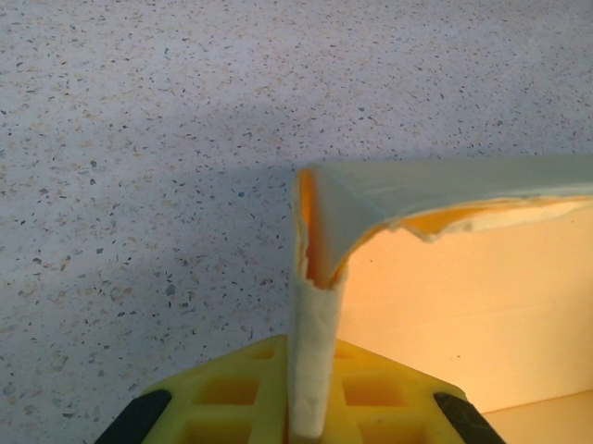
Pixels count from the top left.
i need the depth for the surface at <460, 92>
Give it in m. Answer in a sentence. The estimated depth of the surface at <460, 92> from the camera is 0.279 m.
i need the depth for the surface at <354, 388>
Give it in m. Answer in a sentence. The estimated depth of the surface at <354, 388> from the camera is 0.070 m.
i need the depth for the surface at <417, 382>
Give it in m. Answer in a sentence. The estimated depth of the surface at <417, 382> from the camera is 0.066 m.
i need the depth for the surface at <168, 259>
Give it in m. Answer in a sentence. The estimated depth of the surface at <168, 259> from the camera is 0.172 m.
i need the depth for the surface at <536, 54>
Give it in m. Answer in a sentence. The estimated depth of the surface at <536, 54> from the camera is 0.329 m.
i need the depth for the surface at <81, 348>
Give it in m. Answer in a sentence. The estimated depth of the surface at <81, 348> from the camera is 0.147 m.
